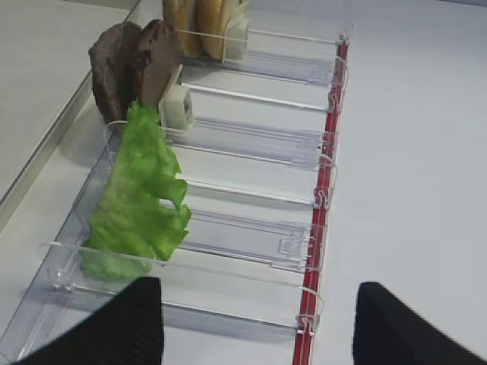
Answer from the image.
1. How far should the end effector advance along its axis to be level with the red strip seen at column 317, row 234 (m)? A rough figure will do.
Approximately 0.21m.
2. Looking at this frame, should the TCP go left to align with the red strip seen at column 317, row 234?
nope
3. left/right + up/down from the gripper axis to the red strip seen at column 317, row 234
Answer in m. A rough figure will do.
Right 0.04m; down 0.08m.
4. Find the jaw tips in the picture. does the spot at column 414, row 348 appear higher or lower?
Lower.
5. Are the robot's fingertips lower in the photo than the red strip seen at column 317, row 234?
Yep.
